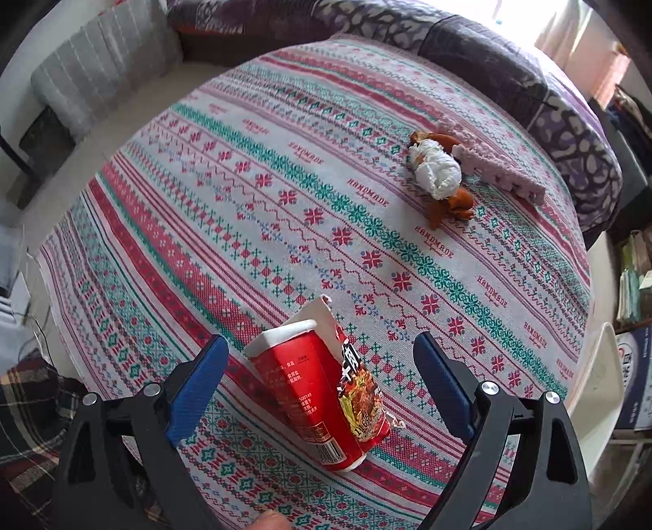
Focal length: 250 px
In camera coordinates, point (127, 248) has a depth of 0.18 meters.
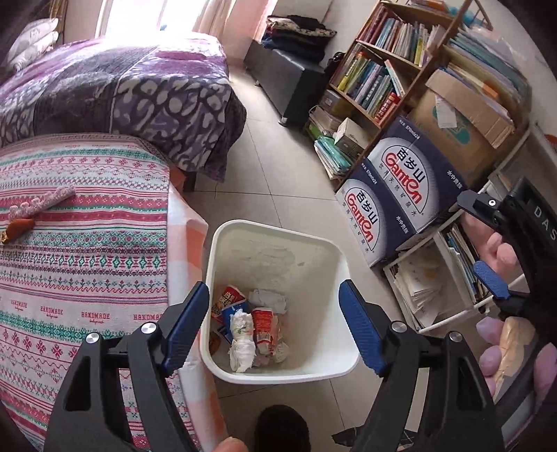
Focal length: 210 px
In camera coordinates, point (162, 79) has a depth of 0.34 meters.
